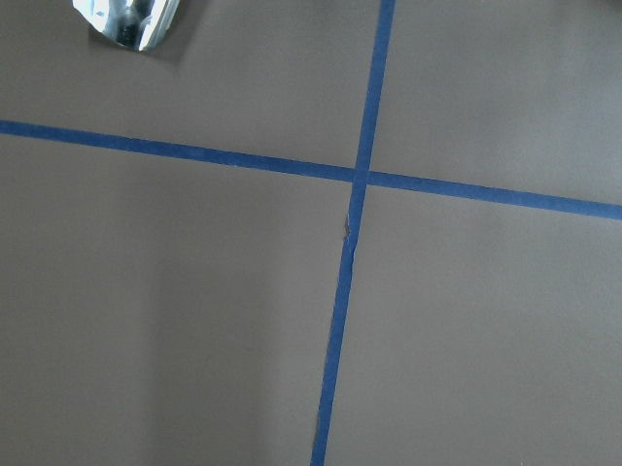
1. Is the point at 553,408 less than 29 inches from the camera?
yes
2. Depth to the point at 36,345, please. (Unit: inches)
~13.5 inches
3. What's the 3D distance the point at 584,379 to the point at 119,56, in inches?
~16.4 inches
4. Estimate the camera's range to the point at 461,304. (Unit: inches)
~13.0 inches
5. what depth is the point at 584,379 at
(Unit: inches)
~13.1 inches
6. Let me check the distance from the point at 461,304 to the point at 342,31. (Unit: inches)
~8.5 inches
7. How far is the point at 36,345 from the point at 305,155, in inches?
~9.9 inches
